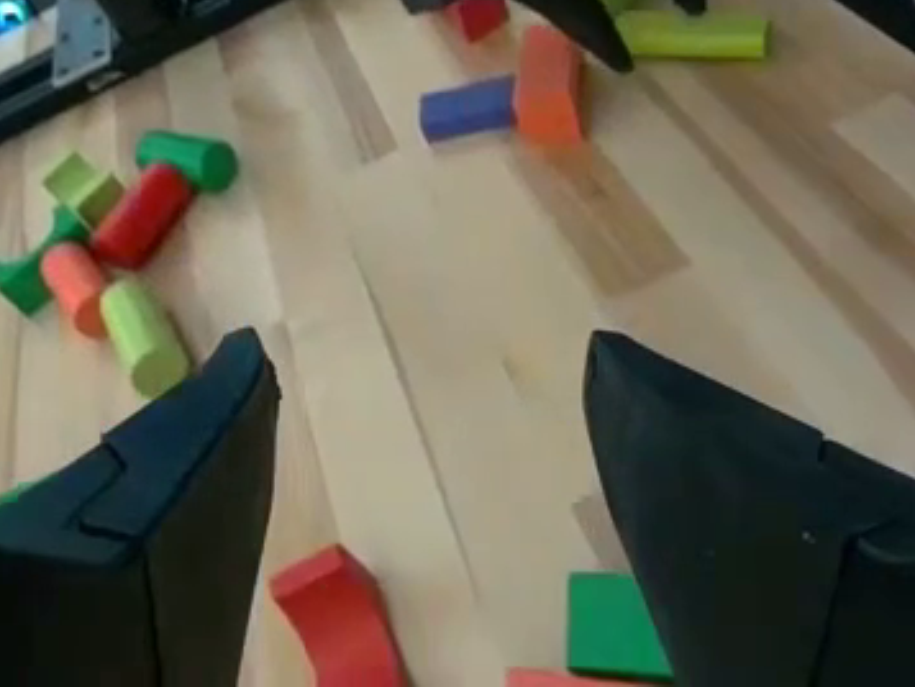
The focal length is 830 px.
1. What horizontal direction, left or right, takes the orange-red block located at (326, 593) to the orange block located at (547, 60) in this picture?
right
2. Is the green block located at (616, 649) beyond a 80 mm straight-line reach from the fingertips of the gripper? Reply YES or NO.
YES
3. For the orange block located at (547, 60) to reach the green block located at (616, 649), which vertical direction in the image does it need to move?
down
4. Assuming the orange block located at (547, 60) stays put, should the orange-red block located at (326, 593) be carried down or up in the picture to reach it?
up
5. Hey, can you tell me whether the orange block located at (547, 60) is closer to the camera or farther from it than the orange-red block located at (326, 593)?
farther
